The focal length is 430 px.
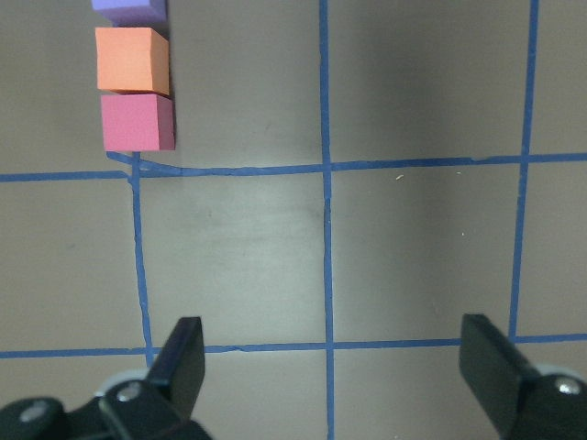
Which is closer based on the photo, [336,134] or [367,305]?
[336,134]

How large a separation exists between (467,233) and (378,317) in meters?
0.156

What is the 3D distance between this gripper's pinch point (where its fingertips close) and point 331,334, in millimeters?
421

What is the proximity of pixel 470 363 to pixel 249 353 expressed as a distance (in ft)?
1.538

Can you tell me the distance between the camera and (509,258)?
1.785 feet

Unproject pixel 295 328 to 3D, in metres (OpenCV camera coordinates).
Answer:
(-0.007, 0.144, 0.563)

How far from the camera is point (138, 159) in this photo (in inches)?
20.47

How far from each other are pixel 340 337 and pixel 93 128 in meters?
0.405

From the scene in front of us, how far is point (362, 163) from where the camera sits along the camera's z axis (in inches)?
20.52

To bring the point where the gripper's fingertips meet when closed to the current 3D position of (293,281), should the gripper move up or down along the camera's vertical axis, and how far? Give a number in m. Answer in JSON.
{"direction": "down", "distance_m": 0.042}

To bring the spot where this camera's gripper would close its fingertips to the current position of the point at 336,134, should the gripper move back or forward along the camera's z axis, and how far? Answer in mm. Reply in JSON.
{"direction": "forward", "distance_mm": 355}

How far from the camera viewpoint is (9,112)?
51.0 cm

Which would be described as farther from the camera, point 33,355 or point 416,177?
point 33,355

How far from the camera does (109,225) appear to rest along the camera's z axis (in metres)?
0.536

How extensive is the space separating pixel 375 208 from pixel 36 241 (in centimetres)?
42.9

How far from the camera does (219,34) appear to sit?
49.3 cm

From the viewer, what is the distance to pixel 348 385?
1.897ft

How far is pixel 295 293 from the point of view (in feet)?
1.816

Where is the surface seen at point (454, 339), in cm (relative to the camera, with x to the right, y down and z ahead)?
(20.3, 16.0, 56.6)

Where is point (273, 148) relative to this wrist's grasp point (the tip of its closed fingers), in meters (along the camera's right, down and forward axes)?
(-0.044, -0.123, 0.359)

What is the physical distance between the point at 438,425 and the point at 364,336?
0.170 m

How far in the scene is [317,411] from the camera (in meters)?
0.585

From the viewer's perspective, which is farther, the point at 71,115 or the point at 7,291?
the point at 7,291

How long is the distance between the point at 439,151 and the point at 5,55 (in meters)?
0.524

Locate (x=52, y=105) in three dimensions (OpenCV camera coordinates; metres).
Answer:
(-0.295, -0.134, 0.508)
